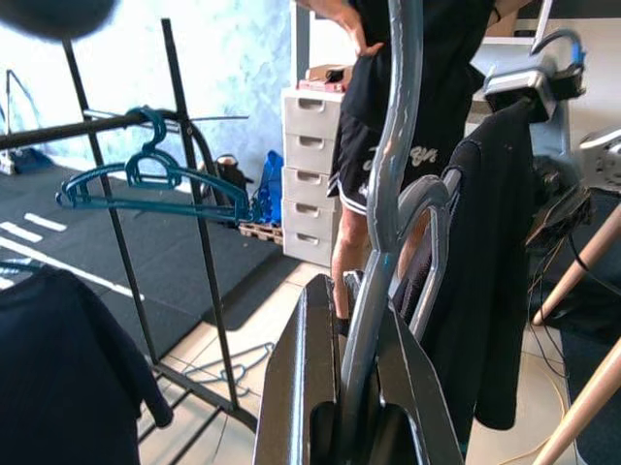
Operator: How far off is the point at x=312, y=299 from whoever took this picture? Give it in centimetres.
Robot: 8.6 centimetres
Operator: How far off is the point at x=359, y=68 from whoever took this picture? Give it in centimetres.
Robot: 85.7 centimetres
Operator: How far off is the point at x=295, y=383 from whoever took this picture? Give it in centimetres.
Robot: 6.7 centimetres
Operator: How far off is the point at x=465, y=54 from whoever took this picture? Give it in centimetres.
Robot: 86.0 centimetres
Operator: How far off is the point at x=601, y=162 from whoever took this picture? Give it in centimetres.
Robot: 32.4 centimetres
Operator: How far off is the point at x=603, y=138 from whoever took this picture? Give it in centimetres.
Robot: 31.7 centimetres
